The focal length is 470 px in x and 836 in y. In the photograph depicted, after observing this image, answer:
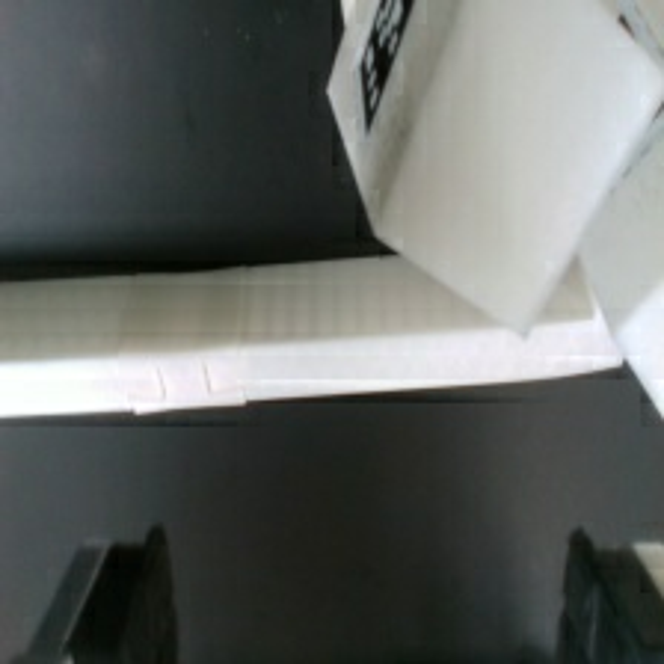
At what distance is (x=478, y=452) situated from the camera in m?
0.28

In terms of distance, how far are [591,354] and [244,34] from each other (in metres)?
0.17

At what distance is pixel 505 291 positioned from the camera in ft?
0.30

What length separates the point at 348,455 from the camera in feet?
0.93

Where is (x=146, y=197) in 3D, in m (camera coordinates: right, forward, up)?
(-0.083, 0.206, 0.032)

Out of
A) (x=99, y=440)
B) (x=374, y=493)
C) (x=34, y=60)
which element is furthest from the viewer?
(x=374, y=493)

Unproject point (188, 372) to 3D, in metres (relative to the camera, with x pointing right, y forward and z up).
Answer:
(-0.066, 0.208, -0.011)

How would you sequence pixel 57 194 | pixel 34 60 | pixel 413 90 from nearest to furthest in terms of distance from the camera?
pixel 413 90, pixel 34 60, pixel 57 194

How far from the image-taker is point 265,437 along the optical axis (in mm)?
273

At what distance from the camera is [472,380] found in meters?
0.21

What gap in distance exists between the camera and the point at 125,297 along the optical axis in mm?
217

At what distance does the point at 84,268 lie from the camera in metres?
0.22

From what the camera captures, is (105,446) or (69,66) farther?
(105,446)

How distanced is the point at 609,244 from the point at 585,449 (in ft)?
0.65

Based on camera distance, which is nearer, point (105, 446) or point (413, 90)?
point (413, 90)

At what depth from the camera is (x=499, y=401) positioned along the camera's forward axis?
0.872 ft

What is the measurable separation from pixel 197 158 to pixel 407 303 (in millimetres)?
97

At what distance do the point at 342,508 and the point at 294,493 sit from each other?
3.2cm

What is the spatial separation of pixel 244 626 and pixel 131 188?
0.22 meters

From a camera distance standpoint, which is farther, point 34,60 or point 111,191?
point 111,191

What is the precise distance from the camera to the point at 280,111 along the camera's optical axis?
7.49 inches

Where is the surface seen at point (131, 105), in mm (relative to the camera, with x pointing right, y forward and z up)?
(-82, 188, 50)
